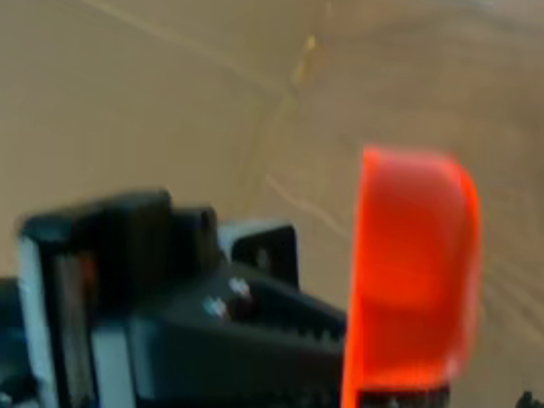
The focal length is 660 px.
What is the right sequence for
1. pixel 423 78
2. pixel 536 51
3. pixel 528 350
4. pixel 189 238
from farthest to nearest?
pixel 423 78
pixel 536 51
pixel 528 350
pixel 189 238

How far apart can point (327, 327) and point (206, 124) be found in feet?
2.366

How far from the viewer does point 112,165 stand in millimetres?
865

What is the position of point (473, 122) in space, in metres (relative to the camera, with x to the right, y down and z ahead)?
(0.173, -0.069, 0.550)

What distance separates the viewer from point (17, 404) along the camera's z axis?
6.87 inches

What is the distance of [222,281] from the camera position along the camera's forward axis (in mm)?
197

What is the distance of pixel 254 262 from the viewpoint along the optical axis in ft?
0.826

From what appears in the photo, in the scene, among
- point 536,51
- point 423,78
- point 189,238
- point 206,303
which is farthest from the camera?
point 423,78

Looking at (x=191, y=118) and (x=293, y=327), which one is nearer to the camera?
(x=293, y=327)

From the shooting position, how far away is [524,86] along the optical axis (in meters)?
0.509

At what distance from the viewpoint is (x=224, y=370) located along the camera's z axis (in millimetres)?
160

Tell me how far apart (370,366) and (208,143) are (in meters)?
0.760

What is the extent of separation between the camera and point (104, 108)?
33.30 inches

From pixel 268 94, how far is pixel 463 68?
1.203 ft

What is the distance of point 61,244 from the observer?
0.163 meters

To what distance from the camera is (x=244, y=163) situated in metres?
0.921

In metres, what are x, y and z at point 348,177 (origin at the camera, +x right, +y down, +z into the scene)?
(0.084, -0.028, 0.709)

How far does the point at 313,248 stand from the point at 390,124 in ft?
0.529

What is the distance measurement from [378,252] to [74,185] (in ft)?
2.469

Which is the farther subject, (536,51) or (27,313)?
(536,51)

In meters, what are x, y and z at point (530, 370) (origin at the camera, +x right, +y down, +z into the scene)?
(0.171, 0.110, 0.412)

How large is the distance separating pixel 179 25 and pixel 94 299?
72.7cm

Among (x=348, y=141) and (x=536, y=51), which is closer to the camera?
(x=536, y=51)
